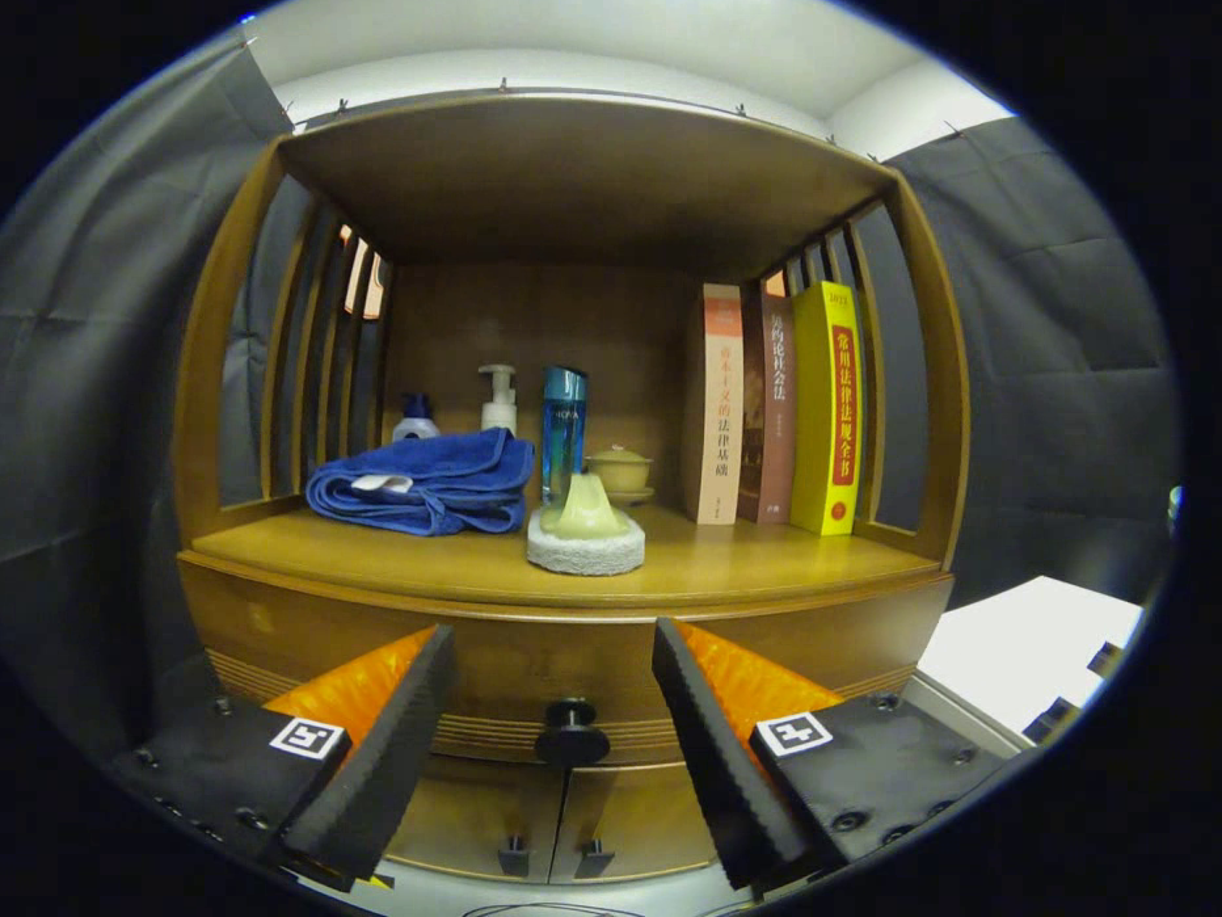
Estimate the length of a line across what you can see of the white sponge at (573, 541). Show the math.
Real span ≈ 7.3 cm
Endpoints: (527, 541), (644, 543)
Span in pixels = √((644 − 527)² + (543 − 541)²) = 117 px
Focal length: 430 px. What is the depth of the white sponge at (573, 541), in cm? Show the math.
Depth = focal length × real span ÷ span in pixels = 430 × 7.3 ÷ 117 = 26.8 cm
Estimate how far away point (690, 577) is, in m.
0.250
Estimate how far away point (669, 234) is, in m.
0.450
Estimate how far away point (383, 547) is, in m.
0.288
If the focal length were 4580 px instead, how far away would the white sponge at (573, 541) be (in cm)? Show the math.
Depth = focal length × real span ÷ span in pixels = 4580 × 7.3 ÷ 117 = 285.8 cm
